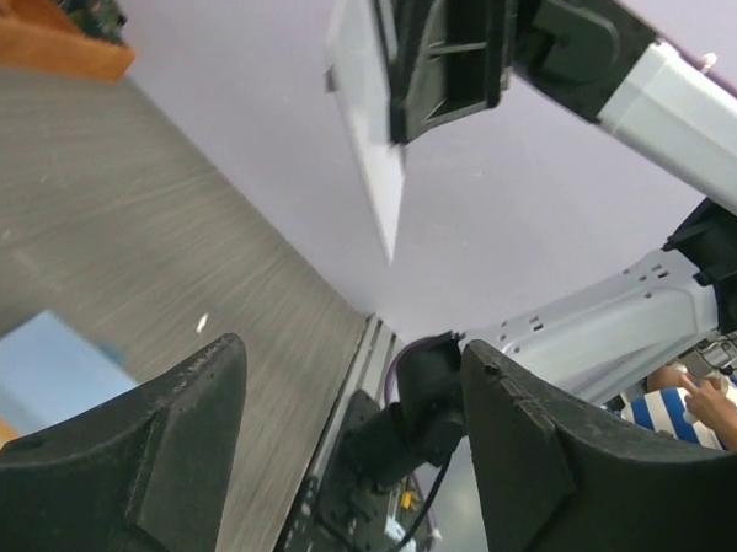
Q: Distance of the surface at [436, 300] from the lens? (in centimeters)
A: Approximately 76.5 centimeters.
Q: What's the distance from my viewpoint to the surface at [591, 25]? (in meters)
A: Roughly 0.275 meters.
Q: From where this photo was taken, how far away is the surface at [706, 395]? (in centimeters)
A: Its depth is about 132.8 centimeters.
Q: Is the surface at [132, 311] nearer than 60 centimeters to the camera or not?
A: Yep.
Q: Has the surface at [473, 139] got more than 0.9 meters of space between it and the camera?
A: Nope.
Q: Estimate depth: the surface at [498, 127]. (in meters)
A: Around 0.673 meters.
